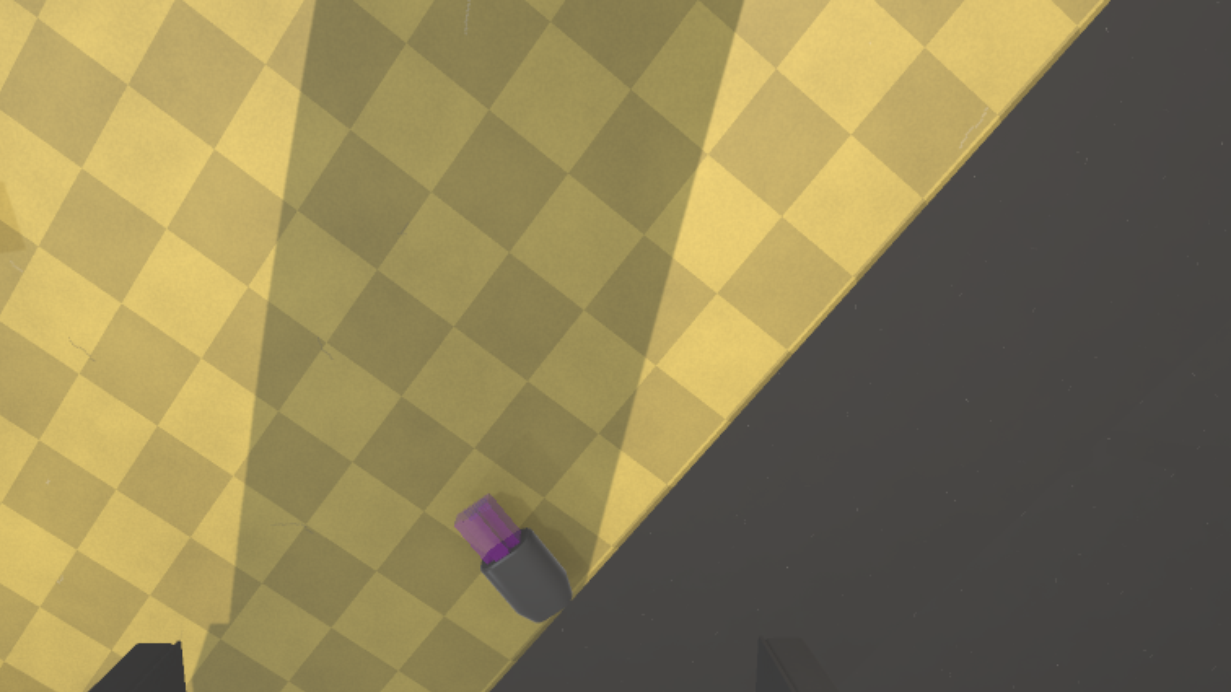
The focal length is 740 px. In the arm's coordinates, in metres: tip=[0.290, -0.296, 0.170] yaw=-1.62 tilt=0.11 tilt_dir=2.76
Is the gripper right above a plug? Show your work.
Plug: at (515, 560)
Where the gripper would land: (506, 468)
Gap right in the picture ≈ 0.002 m
Gap up in the picture ≈ -0.022 m
Picture right, in the arm's axes = (cos(yaw), sin(yaw)) = (cos(-1.62), sin(-1.62)) = (-0.049, -0.999)
Picture up, in the arm's axes = (-sin(yaw), cos(yaw)) = (0.999, -0.049)
Move = gap right * picture right + gap up * picture up = 0.002 * (-0.049, -0.999) + (-0.022) * (0.999, -0.049) = (-0.022, -0.001) m
Goal = tip + move = (0.290, -0.296) + (-0.022, -0.001) = (0.268, -0.297) m
Distance to move = sqrt((-0.022)^2 + (-0.001)^2) = 0.022 m
Lined up (within 0.02 m)? 0.022 >= 0.02, so no
